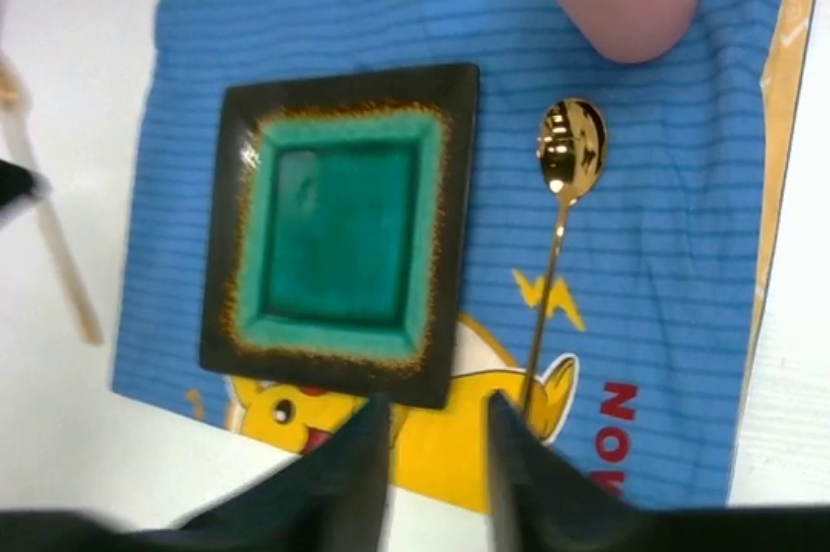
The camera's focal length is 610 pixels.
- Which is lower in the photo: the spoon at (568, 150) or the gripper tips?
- the gripper tips
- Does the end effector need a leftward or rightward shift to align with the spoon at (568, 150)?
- right
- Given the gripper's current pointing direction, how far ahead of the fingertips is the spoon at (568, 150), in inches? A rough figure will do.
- around 8 inches
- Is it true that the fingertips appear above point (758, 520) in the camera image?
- yes
